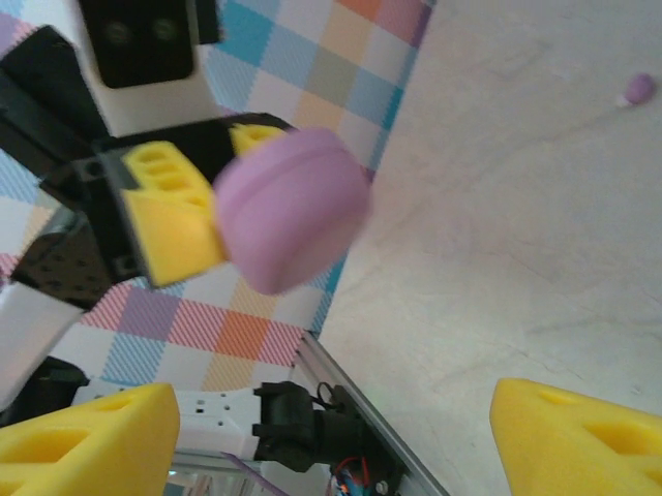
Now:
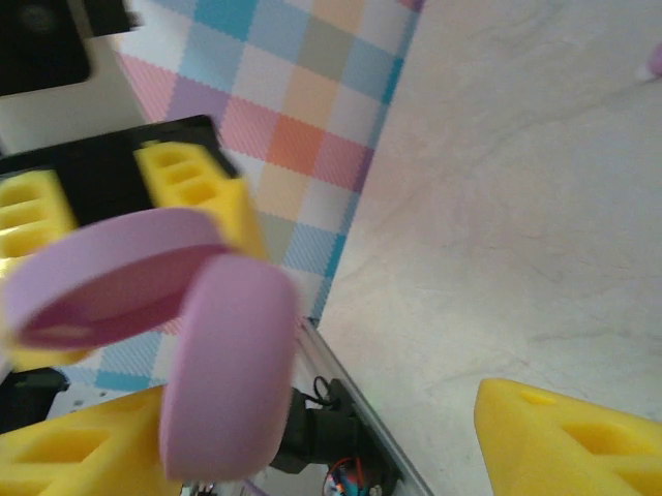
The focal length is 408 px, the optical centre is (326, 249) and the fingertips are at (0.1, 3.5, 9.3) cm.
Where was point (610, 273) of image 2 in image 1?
[599, 269]
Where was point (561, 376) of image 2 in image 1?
[557, 362]
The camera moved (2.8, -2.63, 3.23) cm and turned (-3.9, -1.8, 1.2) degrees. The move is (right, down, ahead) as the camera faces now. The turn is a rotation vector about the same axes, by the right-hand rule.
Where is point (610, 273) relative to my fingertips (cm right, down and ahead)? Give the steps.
Match in image 1: (599, 269)
Lens distortion: small
Without the rotation = (599, 269) rotated by (3.9, 1.8, -1.2) degrees = (618, 235)
Parallax in y = 235 - 273 = -38 px
Pixels from centre = 235 - 249 = -14 px
Depth = (focal length · move down - pixels from centre · move ahead) / parallax = (408 · (-2.63) - (-14) · 3.23) / (-38) = (-1073.04 - (-45.22)) / (-38) = -1027.82 / (-38) = 27.0 cm
Right of the camera ≈ 19.0 cm
Down from the camera ≈ 1.6 cm
From the fingertips = (right, down, depth) - fingertips = (19.0, 1.6, 27.0) - (0.1, 3.5, 9.3) = (18.9, -1.9, 17.7) cm
Would the fingertips close on that exact spot? no
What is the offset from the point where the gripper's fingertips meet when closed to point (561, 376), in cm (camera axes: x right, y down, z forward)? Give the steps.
Match in image 1: (557, 362)
Lens distortion: small
Without the rotation = (557, 362) rotated by (3.9, 1.8, -1.2) degrees = (572, 329)
Parallax in y = 329 - 376 = -47 px
Pixels from centre = 329 - 249 = 80 px
Depth = (focal length · move down - pixels from centre · move ahead) / parallax = (408 · (-2.63) - 80 · 3.23) / (-47) = (-1073.04 - 258.4) / (-47) = -1331.44 / (-47) = 28.3 cm
Right of the camera ≈ 16.5 cm
Down from the camera ≈ 8.9 cm
From the fingertips = (right, down, depth) - fingertips = (16.5, 8.9, 28.3) - (0.1, 3.5, 9.3) = (16.4, 5.4, 19.0) cm
Would the fingertips close on that exact spot? no
